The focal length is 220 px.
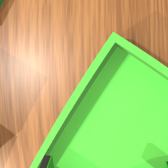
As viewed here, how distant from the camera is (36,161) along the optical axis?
225 mm

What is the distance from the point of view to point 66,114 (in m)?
0.217

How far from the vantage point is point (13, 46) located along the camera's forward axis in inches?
10.30

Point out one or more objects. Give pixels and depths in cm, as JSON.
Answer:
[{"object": "tray", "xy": [130, 136], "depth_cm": 22.6}]

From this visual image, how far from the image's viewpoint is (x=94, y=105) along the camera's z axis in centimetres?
23.5

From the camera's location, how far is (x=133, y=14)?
9.01 inches
